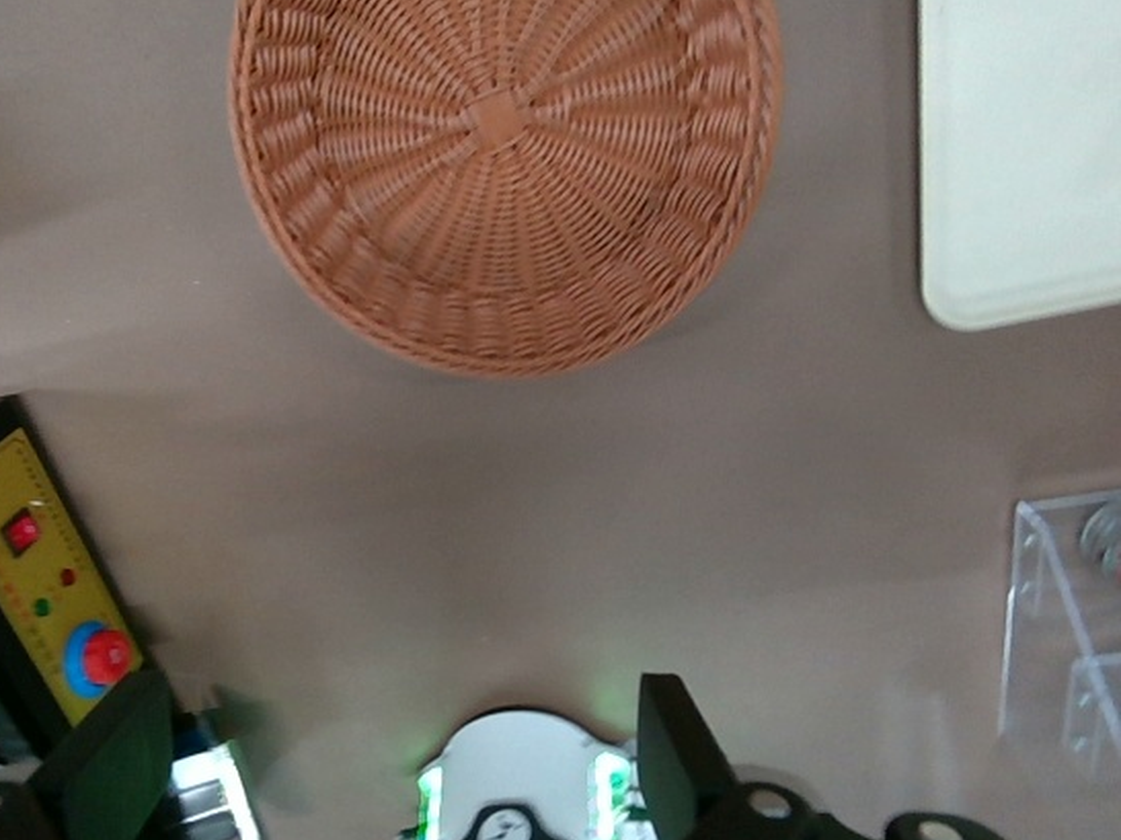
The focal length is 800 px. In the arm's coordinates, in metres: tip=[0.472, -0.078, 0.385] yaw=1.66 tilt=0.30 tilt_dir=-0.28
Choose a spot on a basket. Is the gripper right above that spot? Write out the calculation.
Basket: pixel (508, 130)
Where the gripper would land: (511, 257)
Offset right in the image ~ -0.003 m
Offset up in the image ~ 0.076 m
Image right, in the arm's axes = (cos(yaw), sin(yaw)) = (cos(1.66), sin(1.66)) = (-0.089, 0.996)
Image up, in the arm's axes = (-sin(yaw), cos(yaw)) = (-0.996, -0.089)
Move = offset right * image right + offset up * image up = -0.003 * (-0.089, 0.996) + 0.076 * (-0.996, -0.089) = (-0.075, -0.010) m
Target = tip + move = (0.472, -0.078) + (-0.075, -0.010) = (0.397, -0.088) m
Distance to move = sqrt((-0.075)**2 + (-0.010)**2) = 0.076 m
Lined up (within 0.02 m)? 0.076 >= 0.02, so no
